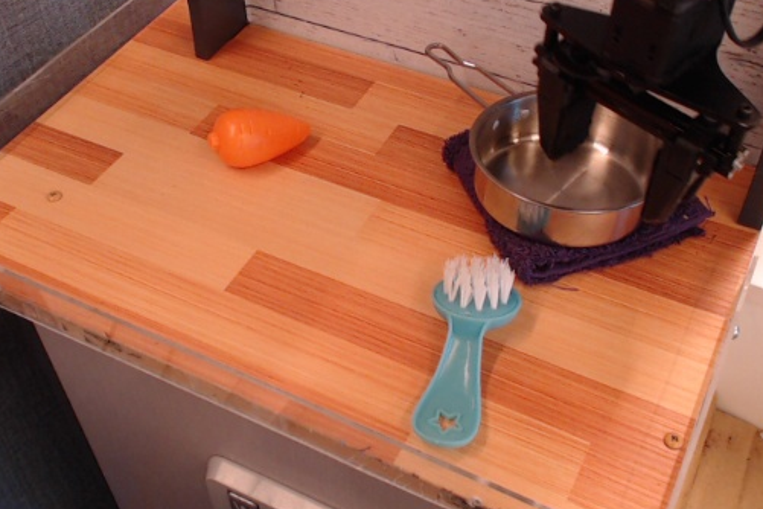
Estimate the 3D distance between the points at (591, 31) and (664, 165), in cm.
6.4
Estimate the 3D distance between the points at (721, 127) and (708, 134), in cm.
0.6
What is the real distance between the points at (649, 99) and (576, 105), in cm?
3.9
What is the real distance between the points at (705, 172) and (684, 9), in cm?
8.2
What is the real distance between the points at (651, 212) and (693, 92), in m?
0.060
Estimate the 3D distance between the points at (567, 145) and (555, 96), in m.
0.036
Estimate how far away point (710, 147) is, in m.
0.362
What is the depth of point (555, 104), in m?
0.405
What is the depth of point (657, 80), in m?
0.360
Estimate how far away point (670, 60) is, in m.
0.355
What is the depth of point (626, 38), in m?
0.360
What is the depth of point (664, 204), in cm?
38.7
